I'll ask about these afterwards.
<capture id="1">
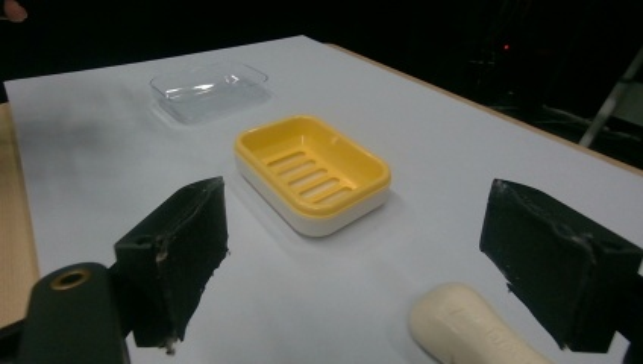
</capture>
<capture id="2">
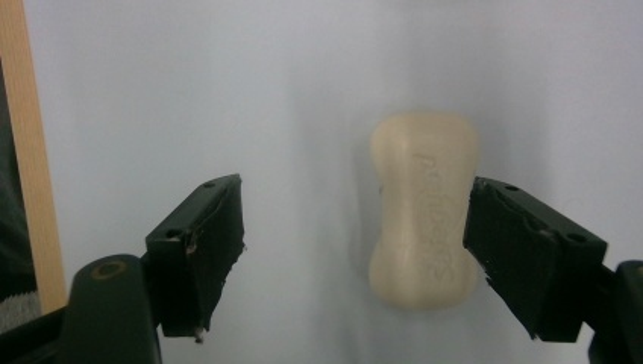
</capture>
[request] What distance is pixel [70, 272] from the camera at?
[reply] approximately 175 millimeters
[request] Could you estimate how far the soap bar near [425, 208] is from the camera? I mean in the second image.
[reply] approximately 143 millimeters
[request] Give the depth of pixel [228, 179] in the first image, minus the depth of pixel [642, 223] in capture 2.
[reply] 132 millimeters
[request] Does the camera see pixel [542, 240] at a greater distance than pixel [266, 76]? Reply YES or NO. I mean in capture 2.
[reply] NO
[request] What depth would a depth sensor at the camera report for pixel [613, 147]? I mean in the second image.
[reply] approximately 176 millimeters
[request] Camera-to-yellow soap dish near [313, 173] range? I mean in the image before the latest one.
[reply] approximately 307 millimeters
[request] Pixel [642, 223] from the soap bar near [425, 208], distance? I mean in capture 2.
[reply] approximately 135 millimeters
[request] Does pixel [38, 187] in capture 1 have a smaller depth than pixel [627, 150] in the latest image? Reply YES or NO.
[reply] NO
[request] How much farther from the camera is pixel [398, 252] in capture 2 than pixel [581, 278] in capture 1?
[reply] 86 millimeters
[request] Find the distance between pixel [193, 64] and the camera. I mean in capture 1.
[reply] approximately 540 millimeters
